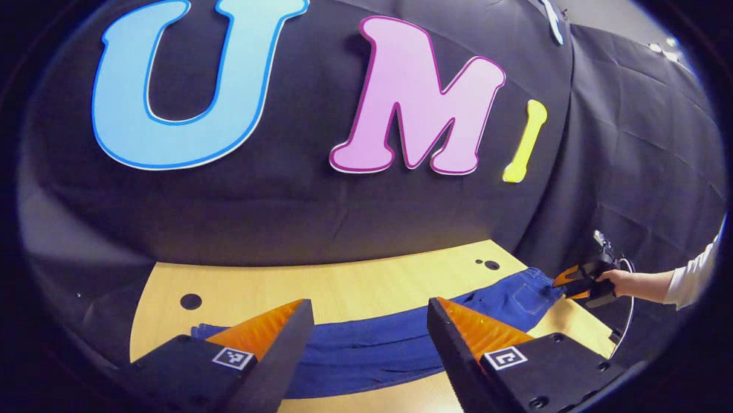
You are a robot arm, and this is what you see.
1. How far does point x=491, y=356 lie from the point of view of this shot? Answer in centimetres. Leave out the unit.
6.4
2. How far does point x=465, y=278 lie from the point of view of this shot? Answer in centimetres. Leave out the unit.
39.9
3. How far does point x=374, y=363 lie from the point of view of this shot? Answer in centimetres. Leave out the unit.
22.5
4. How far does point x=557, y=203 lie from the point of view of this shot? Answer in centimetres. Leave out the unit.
52.8
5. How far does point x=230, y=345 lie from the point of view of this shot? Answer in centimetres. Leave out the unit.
7.6
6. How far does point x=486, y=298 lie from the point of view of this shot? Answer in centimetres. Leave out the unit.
34.7
